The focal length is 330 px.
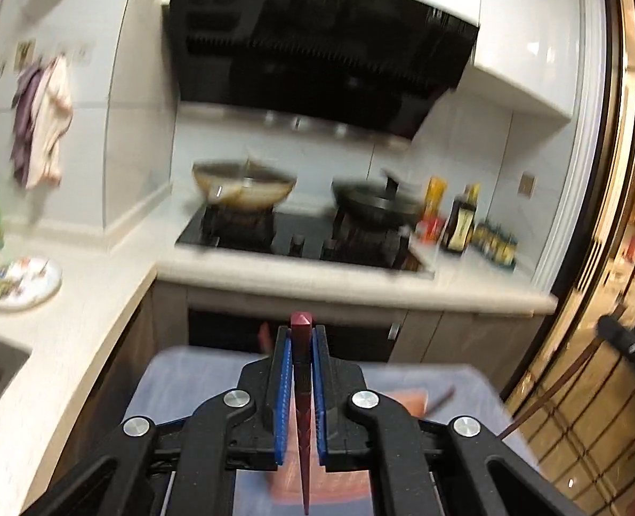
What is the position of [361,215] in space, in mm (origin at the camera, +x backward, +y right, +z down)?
(-995, 134, -129)

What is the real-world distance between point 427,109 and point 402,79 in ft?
0.546

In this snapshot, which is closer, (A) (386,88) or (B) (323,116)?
(A) (386,88)

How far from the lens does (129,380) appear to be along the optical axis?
588 mm

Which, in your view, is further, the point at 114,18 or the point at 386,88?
the point at 386,88

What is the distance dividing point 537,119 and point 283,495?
1560 millimetres

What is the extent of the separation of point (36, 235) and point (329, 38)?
98.0cm

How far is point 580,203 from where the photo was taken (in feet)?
2.994

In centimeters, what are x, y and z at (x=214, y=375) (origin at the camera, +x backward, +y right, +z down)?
(-53.9, -18.2, 21.0)

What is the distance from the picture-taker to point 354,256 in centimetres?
99.9

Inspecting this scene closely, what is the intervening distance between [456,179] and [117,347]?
1425 millimetres

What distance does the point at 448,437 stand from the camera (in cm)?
6.4

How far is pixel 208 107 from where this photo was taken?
1087mm

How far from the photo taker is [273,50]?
86.8cm

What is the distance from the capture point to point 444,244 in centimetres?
120.2

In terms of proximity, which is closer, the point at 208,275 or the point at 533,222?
the point at 208,275

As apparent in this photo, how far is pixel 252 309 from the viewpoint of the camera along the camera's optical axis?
0.823 m
